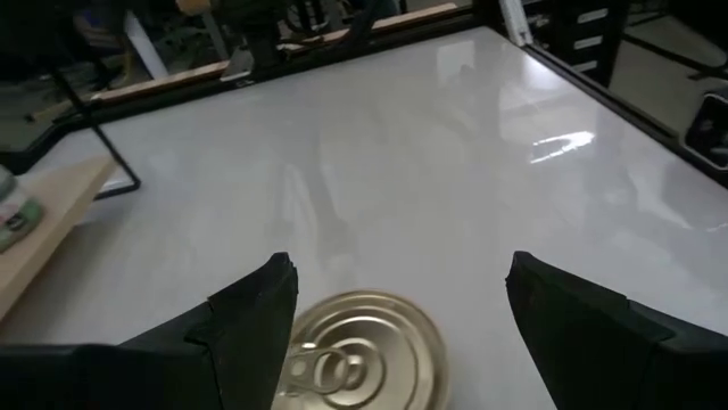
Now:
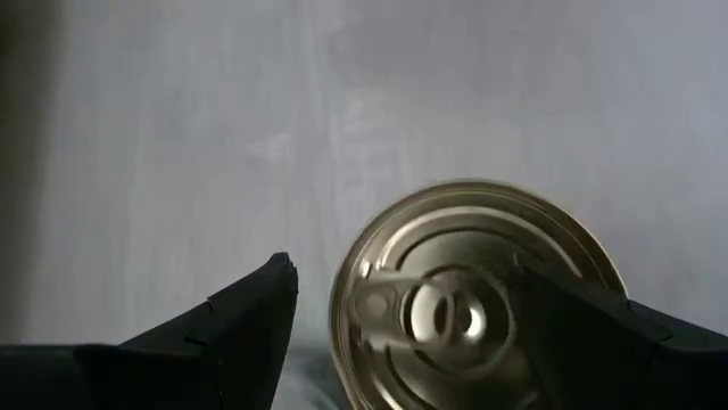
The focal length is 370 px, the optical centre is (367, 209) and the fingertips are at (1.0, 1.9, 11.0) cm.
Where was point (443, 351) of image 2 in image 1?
[338, 392]
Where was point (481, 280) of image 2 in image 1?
[366, 349]
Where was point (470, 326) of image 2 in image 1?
[356, 376]
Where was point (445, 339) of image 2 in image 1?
[339, 386]
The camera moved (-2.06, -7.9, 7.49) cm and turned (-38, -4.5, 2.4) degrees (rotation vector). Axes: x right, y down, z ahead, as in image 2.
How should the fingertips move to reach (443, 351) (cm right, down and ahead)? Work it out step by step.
Same point in image 1: (338, 392)
Lens distortion: small
Without the rotation = (338, 392) rotated by (38, 4.5, -2.4) degrees = (371, 133)
Parallax in y = 133 - 351 = -218 px
Pixels from centre = 133 - 209 = -76 px
Depth = (focal length * move down - pixels from centre * move ahead) / parallax = (370 * (-7.9) - (-76) * 7.49) / (-218) = (-2923 - (-569.24)) / (-218) = -2353.76 / (-218) = 10.8 cm
Right of the camera = (x - centre x) * depth / focal length = (443 - 367) * 10.8 / 370 = 2.2 cm
Down from the camera = (y - centre y) * depth / focal length = (351 - 209) * 10.8 / 370 = 4.1 cm
From the fingertips = (right, down, depth) - fingertips = (2.2, 4.1, 10.8) - (1.0, 1.9, 11.0) = (1.2, 2.2, -0.2) cm
If I closed now, would that point be between the fingertips? no
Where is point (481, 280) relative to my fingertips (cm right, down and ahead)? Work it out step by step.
Same point in image 1: (366, 349)
Lens distortion: small
Without the rotation = (366, 349) rotated by (38, 4.5, -2.4) degrees = (396, 93)
Parallax in y = 93 - 280 = -187 px
Pixels from centre = 93 - 209 = -116 px
Depth = (focal length * move down - pixels from centre * move ahead) / parallax = (370 * (-7.9) - (-116) * 7.49) / (-187) = (-2923 - (-868.84)) / (-187) = -2054.16 / (-187) = 11.0 cm
Right of the camera = (x - centre x) * depth / focal length = (481 - 367) * 11.0 / 370 = 3.4 cm
Down from the camera = (y - centre y) * depth / focal length = (280 - 209) * 11.0 / 370 = 2.1 cm
From the fingertips = (right, down, depth) - fingertips = (3.4, 2.1, 11.0) - (1.0, 1.9, 11.0) = (2.4, 0.2, 0.0) cm
If I closed now, would that point be between the fingertips? maybe
